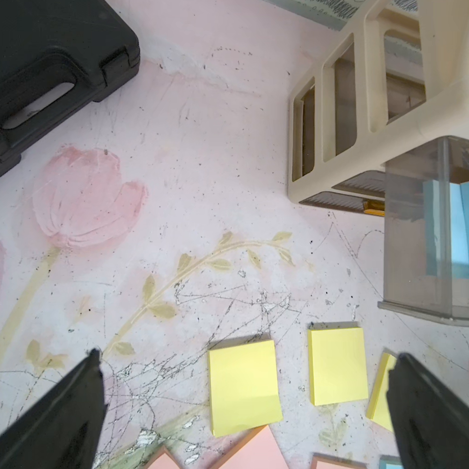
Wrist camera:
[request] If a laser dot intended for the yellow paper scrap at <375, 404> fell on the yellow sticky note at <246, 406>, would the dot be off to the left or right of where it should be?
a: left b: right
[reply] a
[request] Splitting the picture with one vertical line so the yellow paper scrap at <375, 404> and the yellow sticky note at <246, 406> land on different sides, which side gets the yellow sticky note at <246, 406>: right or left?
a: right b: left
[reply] b
